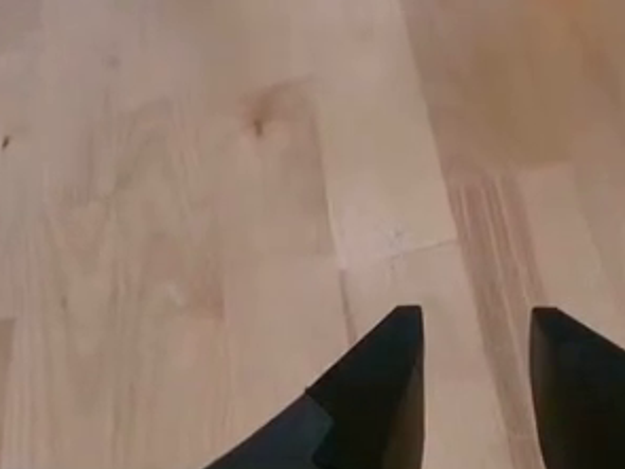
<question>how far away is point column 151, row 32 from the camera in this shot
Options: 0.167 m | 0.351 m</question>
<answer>0.351 m</answer>
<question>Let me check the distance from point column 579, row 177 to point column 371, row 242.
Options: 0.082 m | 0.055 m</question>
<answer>0.082 m</answer>
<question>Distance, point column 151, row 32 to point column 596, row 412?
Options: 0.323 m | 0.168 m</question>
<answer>0.323 m</answer>
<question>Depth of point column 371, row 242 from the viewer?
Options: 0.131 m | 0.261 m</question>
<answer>0.261 m</answer>
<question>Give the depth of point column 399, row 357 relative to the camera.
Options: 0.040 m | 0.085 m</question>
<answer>0.085 m</answer>
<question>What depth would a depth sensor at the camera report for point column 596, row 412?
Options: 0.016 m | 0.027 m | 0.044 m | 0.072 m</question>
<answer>0.072 m</answer>
